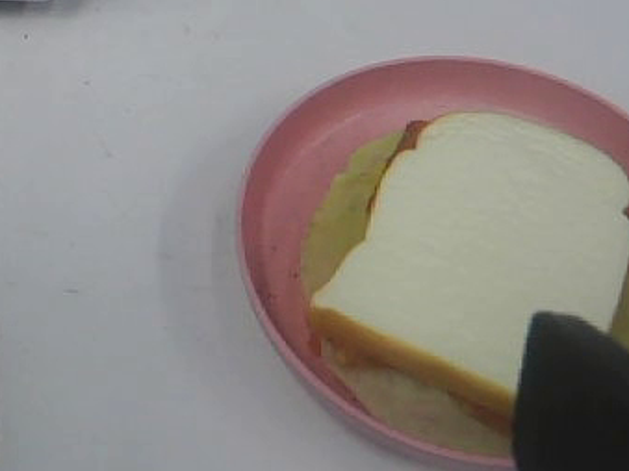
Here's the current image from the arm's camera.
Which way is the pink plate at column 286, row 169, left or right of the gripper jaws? right
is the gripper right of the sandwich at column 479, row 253 no
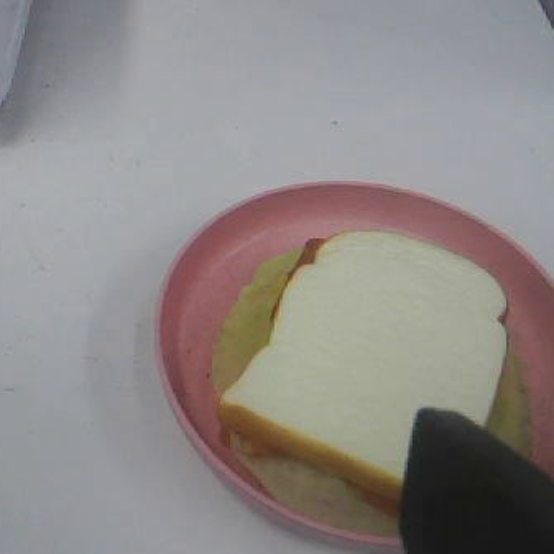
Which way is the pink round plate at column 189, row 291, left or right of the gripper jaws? right
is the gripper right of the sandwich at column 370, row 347 no
